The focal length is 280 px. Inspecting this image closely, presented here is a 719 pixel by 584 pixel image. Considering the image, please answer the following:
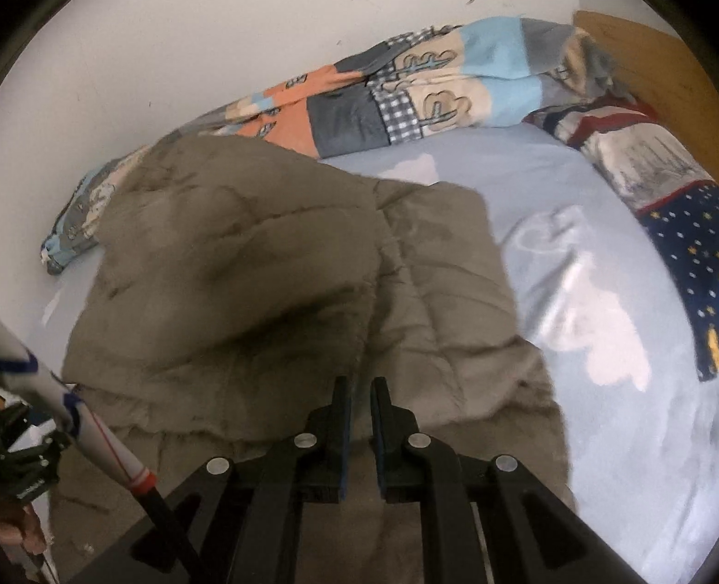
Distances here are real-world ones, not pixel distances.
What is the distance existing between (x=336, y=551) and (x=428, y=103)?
0.533m

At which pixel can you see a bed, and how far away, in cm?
(568, 279), 20.3 cm

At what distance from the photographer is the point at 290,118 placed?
0.412m

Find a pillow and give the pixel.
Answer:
(674,209)

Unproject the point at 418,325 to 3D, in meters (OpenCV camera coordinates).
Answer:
(0.034, 0.019, 0.159)

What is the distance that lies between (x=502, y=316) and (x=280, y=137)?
43.3 centimetres

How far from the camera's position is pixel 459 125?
0.409m

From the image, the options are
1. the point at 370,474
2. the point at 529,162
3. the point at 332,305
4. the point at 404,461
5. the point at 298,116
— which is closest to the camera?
the point at 404,461

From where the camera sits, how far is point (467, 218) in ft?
0.628

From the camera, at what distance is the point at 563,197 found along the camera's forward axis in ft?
0.933

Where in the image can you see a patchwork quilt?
[407,85]

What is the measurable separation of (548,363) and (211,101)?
1.119 metres

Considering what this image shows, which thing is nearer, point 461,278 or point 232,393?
point 232,393

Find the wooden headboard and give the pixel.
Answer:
(646, 62)

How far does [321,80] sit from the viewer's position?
0.450 m

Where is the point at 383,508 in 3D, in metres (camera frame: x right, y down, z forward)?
(0.012, 0.107, 0.110)

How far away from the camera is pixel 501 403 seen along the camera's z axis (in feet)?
0.440

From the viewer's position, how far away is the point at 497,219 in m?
0.273

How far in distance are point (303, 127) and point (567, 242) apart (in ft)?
1.347

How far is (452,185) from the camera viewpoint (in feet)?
0.698

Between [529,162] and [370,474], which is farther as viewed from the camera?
[529,162]
